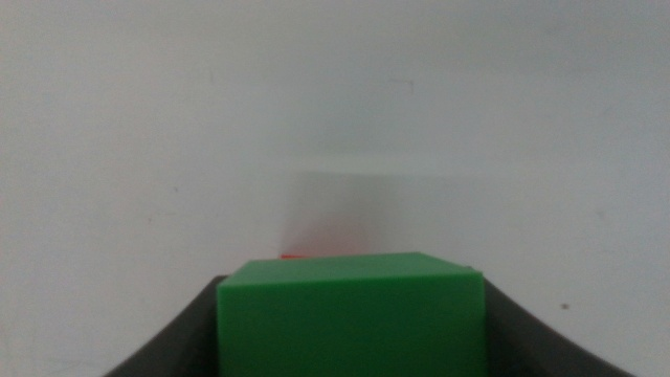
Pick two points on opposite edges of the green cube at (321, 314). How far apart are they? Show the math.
Physical span ≈ 5.3 cm
Edge pixels: (218, 314), (484, 314)
Span in pixels = 484 - 218 = 266 px
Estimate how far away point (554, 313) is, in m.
0.264
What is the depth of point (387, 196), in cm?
26.3
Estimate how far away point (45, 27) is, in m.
0.253
